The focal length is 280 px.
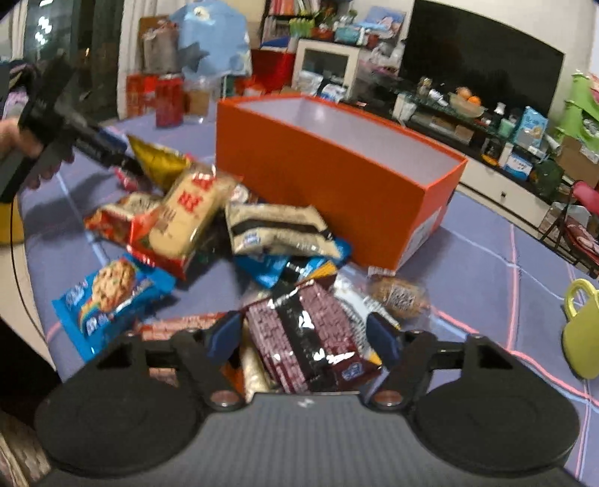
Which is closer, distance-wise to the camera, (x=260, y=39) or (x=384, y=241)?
(x=384, y=241)

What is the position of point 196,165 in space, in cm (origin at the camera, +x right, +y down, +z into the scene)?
(-10.0, -7.4, 22.7)

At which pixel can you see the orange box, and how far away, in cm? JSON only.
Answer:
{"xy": [318, 180], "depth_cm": 25.4}

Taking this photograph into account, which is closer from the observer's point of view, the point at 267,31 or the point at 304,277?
the point at 304,277

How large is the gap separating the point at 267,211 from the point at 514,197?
4.852ft

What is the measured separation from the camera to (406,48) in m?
1.370

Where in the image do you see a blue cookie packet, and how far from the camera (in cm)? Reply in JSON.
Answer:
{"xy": [112, 296], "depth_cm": 16.7}

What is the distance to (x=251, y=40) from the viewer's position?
1.879 metres

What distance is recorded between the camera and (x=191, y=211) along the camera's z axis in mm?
210

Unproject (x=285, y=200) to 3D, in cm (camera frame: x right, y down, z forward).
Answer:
(-2.5, -5.3, 29.7)

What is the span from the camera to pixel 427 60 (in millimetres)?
1335

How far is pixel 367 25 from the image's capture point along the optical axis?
1518 mm

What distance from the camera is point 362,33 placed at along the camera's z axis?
1339mm

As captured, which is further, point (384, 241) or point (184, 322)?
point (384, 241)

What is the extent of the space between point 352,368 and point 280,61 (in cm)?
200.9

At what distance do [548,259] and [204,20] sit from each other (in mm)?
1840

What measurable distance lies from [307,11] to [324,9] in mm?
150

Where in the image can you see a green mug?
[584, 330]

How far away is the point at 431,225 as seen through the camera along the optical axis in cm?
27.9

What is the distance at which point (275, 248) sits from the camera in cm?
21.0
